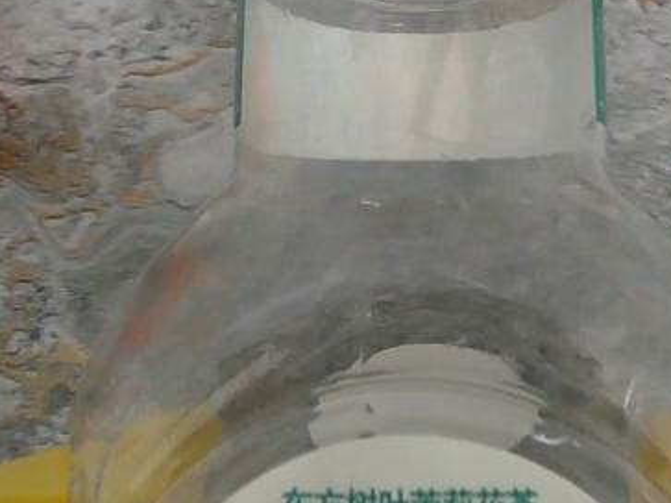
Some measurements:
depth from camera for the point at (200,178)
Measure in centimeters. It's 11.4 centimeters away.
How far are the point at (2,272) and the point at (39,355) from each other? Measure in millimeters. Around 14 millimeters, point to point.
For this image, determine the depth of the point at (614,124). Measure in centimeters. Approximately 10.5 centimeters.
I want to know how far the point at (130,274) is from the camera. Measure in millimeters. 117 millimeters, roughly.
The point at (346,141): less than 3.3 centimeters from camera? nope
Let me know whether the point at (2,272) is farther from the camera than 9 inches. nope
